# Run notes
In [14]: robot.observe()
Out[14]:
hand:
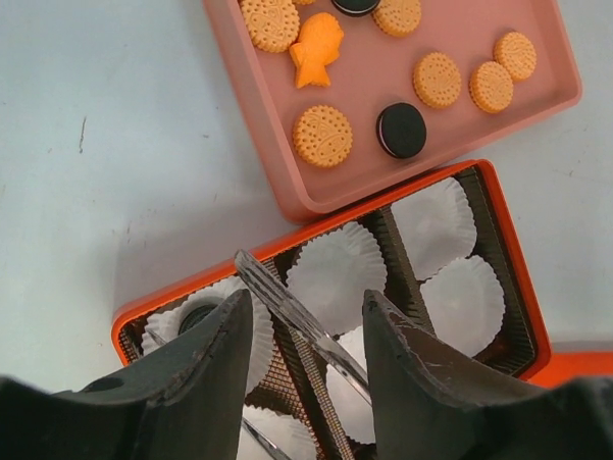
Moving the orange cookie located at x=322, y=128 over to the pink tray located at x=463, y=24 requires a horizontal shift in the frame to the right.
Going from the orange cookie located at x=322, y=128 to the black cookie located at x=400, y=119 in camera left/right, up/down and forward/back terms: 0.066 meters to the right, 0.015 meters up and 0.030 meters forward.
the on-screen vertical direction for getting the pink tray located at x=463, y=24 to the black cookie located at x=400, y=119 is down
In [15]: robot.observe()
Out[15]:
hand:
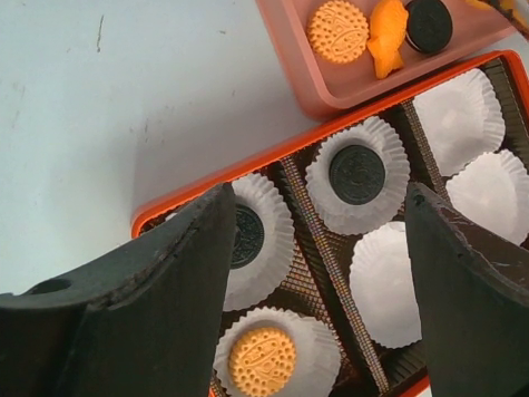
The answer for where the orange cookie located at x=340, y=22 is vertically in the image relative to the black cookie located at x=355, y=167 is up.
